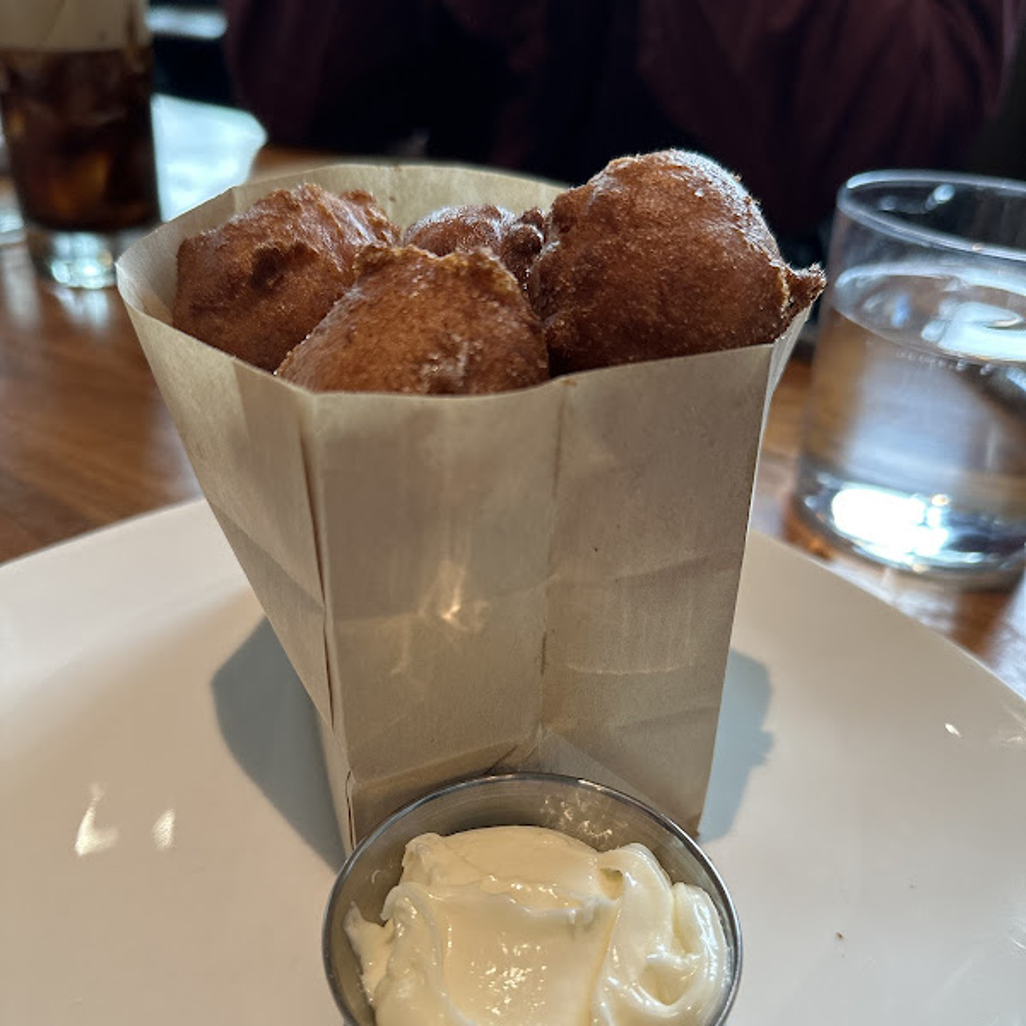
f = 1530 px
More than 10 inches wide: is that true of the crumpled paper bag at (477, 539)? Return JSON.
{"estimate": false}
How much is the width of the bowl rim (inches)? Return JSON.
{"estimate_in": 2.6}
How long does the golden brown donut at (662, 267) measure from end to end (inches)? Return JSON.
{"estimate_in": 2.0}
